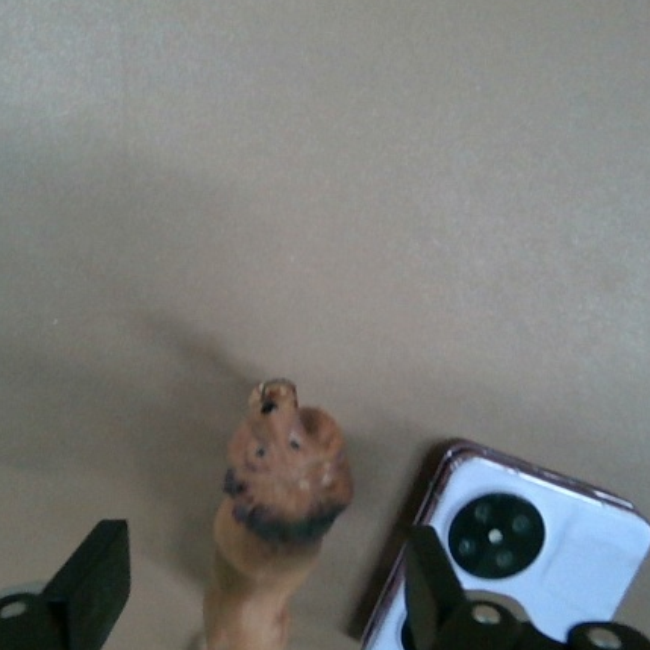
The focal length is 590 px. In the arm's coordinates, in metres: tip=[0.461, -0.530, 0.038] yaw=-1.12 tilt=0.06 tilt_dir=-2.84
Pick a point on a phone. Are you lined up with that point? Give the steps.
Phone: at (537, 537)
Spot straight below the gripper: (267, 575)
Gap right in the picture ≈ 0.085 m
Gap up in the picture ≈ -0.002 m
Picture right, in the arm's axes = (cos(yaw), sin(yaw)) = (cos(-1.12), sin(-1.12)) = (0.436, -0.900)
Picture up, in the arm's axes = (-sin(yaw), cos(yaw)) = (0.900, 0.436)
Move = gap right × picture right + gap up × picture up = 0.085 × (0.436, -0.900) + (-0.002) × (0.900, 0.436) = (0.035, -0.077) m
Goal = tip + move = (0.461, -0.530) + (0.035, -0.077) = (0.496, -0.607) m
Length of the move = √(0.035² + (-0.077)²) = 0.085 m
Lined up (within 0.02 m)? 0.085 ≥ 0.02, so no
